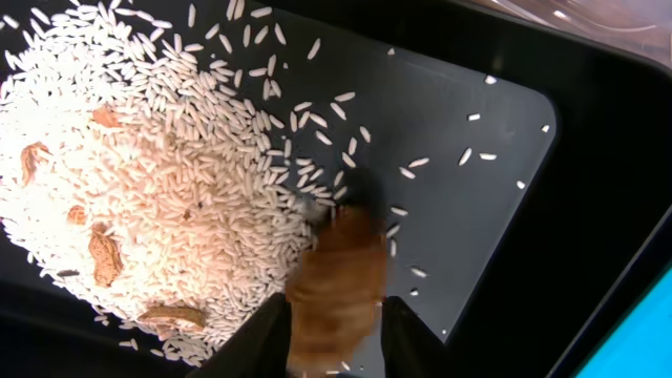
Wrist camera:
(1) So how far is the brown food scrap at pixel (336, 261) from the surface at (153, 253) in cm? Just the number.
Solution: 7.8
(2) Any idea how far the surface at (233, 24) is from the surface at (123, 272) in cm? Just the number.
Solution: 11.2
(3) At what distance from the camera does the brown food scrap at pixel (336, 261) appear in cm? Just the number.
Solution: 12.1
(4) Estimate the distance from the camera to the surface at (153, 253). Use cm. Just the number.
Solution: 14.0
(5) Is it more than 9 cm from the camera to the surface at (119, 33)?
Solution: Yes
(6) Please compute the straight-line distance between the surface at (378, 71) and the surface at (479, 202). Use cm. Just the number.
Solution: 6.0
